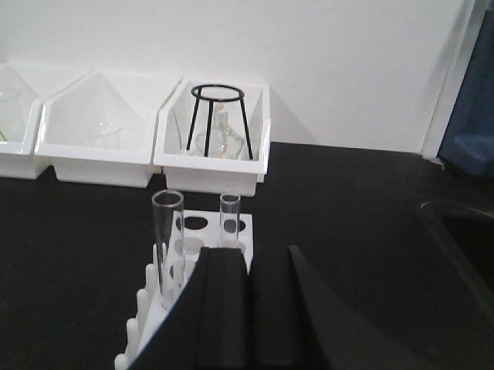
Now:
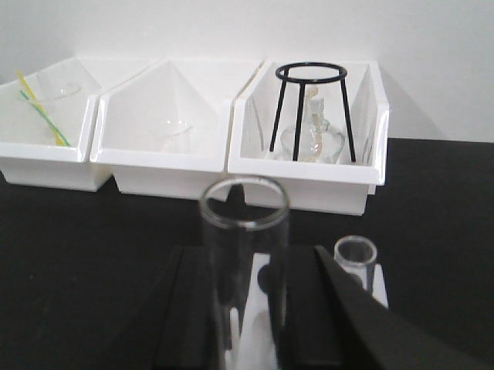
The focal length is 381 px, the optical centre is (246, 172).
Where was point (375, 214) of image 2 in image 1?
[262, 196]
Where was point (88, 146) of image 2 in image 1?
[33, 141]
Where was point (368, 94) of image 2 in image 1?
[260, 110]
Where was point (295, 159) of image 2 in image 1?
[206, 156]
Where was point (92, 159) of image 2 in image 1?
[36, 153]
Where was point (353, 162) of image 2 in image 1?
[250, 159]
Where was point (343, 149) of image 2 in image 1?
[243, 150]
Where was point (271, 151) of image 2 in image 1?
[187, 149]
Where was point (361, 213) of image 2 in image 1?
[253, 195]
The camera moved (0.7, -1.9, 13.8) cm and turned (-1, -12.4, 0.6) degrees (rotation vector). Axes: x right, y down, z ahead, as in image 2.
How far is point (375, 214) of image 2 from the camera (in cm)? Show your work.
Match in image 1: (262, 196)
Lens distortion: small
With the camera's turn undone = (262, 196) rotated by (1, 12.4, -0.6) degrees = (347, 189)
Disparity in x = 347 - 375 = -28 px
Pixels from centre = 347 - 246 = 101 px
Depth = (focal length * move right - pixels from centre * move ahead) / disparity = (381 * 0.7 - 101 * 13.8) / (-28) = (266.7 - 1393.8) / (-28) = -1127.1 / (-28) = 40.3 cm
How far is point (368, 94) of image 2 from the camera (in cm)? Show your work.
Match in image 1: (260, 110)
Lens distortion: small
With the camera's turn undone = (260, 110) rotated by (1, 12.4, -0.6) degrees = (344, 100)
Disparity in x = 344 - 368 = -24 px
Pixels from centre = 344 - 246 = 98 px
Depth = (focal length * move right - pixels from centre * move ahead) / disparity = (381 * 0.7 - 98 * 13.8) / (-24) = (266.7 - 1352.4) / (-24) = -1085.7 / (-24) = 45.2 cm
